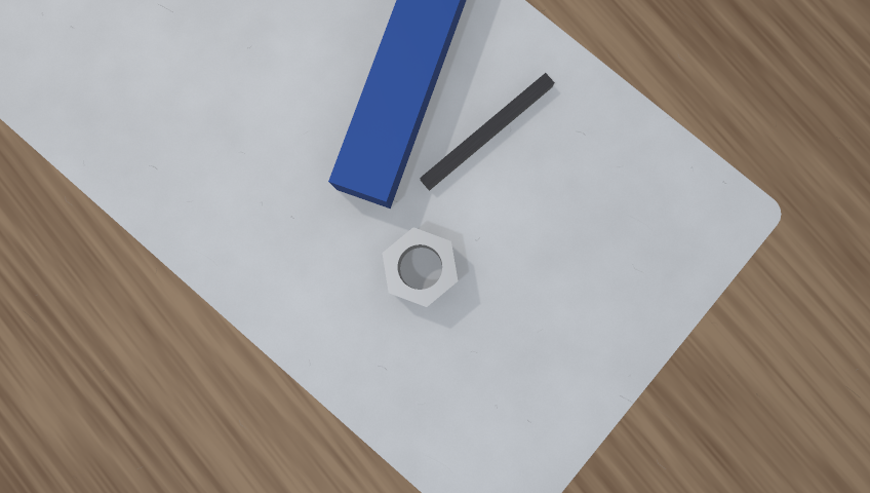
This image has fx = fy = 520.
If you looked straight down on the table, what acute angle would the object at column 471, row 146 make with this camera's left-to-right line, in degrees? approx. 40 degrees
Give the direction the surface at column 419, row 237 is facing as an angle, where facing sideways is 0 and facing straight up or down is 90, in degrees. approx. 90 degrees
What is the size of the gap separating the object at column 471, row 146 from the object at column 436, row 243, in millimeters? approx. 25 millimeters
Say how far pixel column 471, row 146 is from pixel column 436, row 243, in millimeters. approx. 63 millimeters
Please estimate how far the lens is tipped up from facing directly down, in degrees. approx. 5 degrees
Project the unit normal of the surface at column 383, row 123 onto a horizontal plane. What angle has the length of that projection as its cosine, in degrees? approx. 90 degrees
